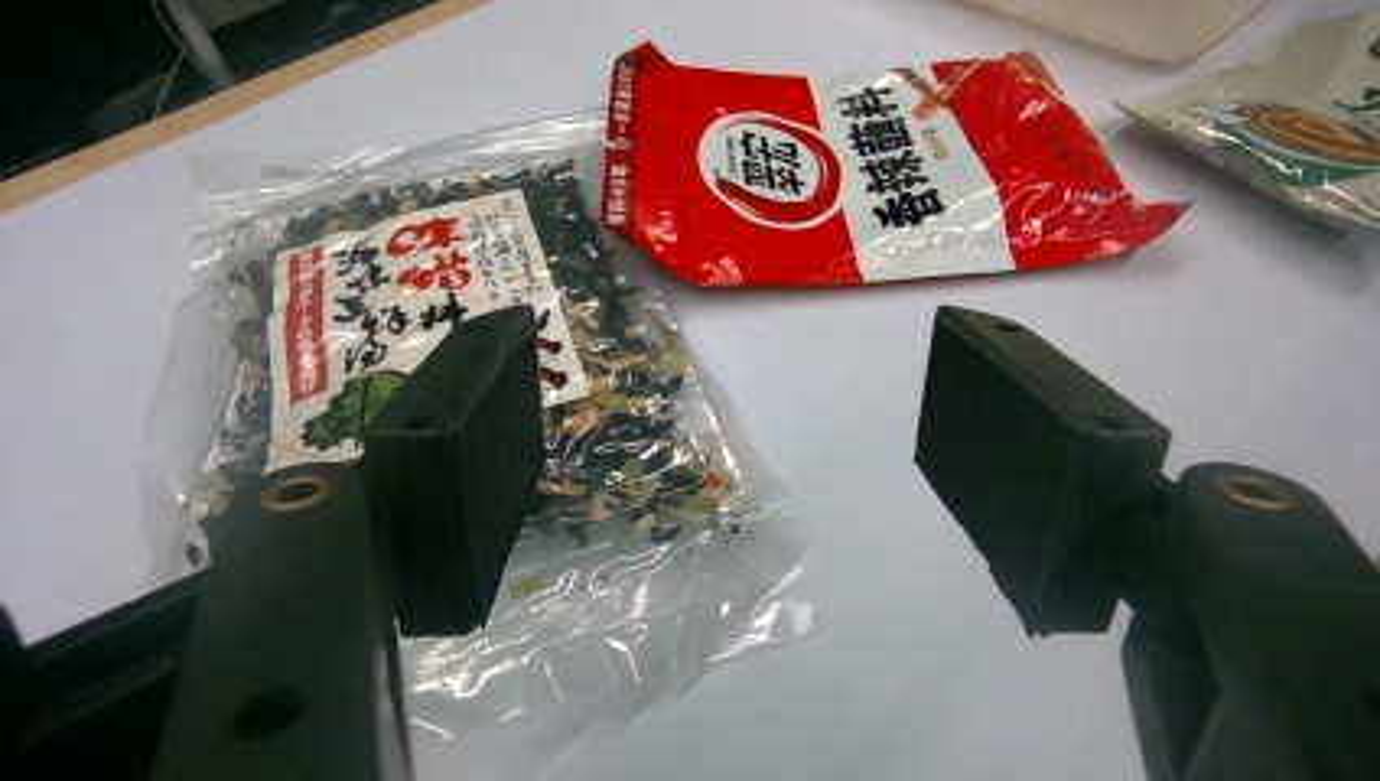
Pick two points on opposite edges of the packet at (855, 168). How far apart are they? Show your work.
Real size ~ 20.3 cm
Edge pixels: (607, 162), (1118, 175)
Size in the image = sqrt((1118 - 607)**2 + (175 - 162)**2) = 511 px
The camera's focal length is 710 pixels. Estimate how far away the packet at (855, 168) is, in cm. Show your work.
Depth = focal length * real size / size in the image = 710 * 20.3 / 511 = 28.2 cm
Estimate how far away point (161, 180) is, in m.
0.350
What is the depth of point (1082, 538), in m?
0.078
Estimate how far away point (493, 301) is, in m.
0.249
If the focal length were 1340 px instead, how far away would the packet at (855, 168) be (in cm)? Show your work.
Depth = focal length * real size / size in the image = 1340 * 20.3 / 511 = 53.2 cm
